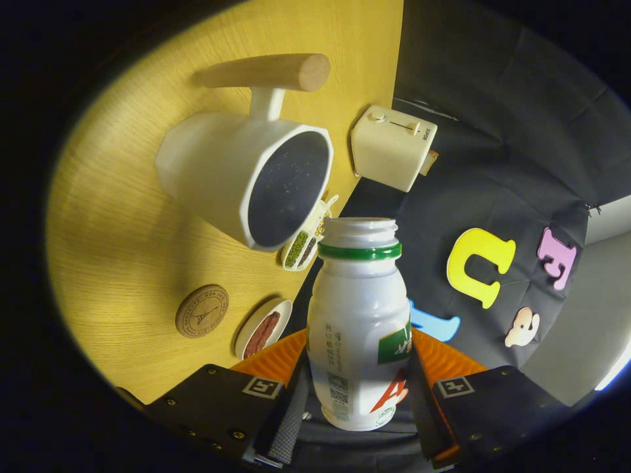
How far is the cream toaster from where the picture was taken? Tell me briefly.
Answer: Approximately 36.3 centimetres.
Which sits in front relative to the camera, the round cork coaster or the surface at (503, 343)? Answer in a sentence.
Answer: The round cork coaster is the nearer one.
